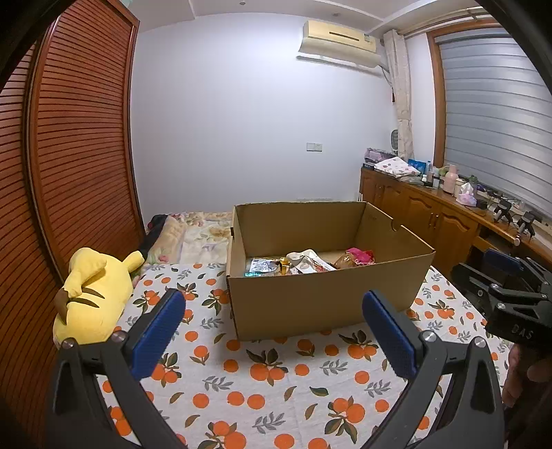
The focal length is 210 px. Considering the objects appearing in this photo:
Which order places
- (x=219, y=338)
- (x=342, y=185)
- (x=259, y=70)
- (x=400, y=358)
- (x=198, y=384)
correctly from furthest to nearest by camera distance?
(x=342, y=185) → (x=259, y=70) → (x=219, y=338) → (x=198, y=384) → (x=400, y=358)

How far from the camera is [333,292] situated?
24.4cm

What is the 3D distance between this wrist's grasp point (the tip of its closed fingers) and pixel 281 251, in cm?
34.7

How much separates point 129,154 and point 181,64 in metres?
1.287

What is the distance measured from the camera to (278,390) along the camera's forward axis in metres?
0.201

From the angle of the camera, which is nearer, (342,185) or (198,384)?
(198,384)

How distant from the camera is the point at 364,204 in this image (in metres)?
0.461

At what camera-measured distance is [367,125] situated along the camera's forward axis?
2014mm

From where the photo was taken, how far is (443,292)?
0.328 meters

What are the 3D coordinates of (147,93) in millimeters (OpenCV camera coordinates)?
(-1266, -1352, 1501)

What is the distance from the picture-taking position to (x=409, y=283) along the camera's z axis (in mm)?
273

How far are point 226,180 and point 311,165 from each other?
2.909 feet

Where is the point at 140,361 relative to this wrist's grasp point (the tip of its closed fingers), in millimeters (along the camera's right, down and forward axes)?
(-51, 16, -73)

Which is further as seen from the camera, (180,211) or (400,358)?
(180,211)

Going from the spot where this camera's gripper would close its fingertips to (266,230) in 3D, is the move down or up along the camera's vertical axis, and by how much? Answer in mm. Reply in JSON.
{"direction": "up", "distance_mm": 33}

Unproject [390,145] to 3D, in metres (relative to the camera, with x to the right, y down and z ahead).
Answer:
(1.398, -1.009, 2.135)

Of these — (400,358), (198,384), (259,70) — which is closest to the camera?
(400,358)

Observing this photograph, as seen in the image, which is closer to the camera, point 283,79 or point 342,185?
point 283,79

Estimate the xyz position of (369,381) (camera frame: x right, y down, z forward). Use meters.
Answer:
(0.122, 0.195, 0.201)

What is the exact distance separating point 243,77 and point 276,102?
422 millimetres

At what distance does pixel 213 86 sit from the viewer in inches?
64.15

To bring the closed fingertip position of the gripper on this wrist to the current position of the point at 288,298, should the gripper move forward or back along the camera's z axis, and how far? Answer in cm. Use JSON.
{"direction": "forward", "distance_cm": 10.7}

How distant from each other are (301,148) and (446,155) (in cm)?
148.4

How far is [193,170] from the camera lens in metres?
1.951

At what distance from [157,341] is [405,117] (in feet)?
7.849

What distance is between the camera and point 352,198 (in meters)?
2.381

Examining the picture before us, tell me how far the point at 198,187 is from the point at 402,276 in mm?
2073
